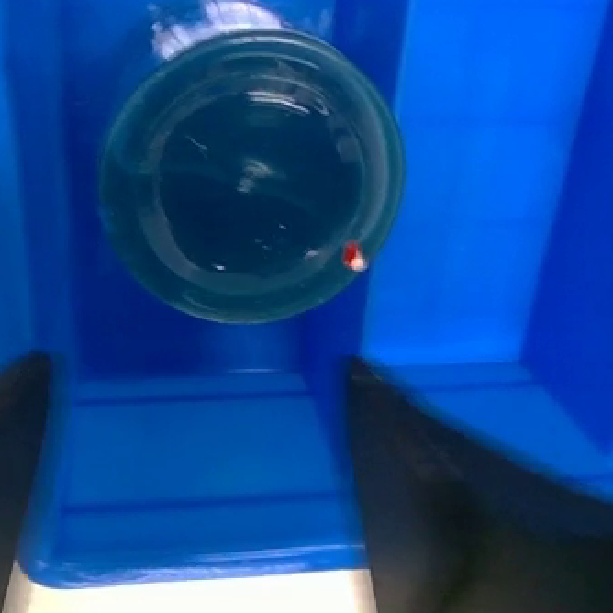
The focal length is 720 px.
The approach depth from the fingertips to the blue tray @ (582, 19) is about 11 cm.
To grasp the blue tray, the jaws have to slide right.
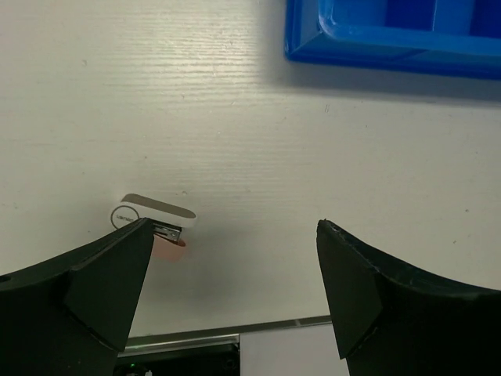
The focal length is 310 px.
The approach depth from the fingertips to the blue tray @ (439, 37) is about 11 cm.
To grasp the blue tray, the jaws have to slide right.
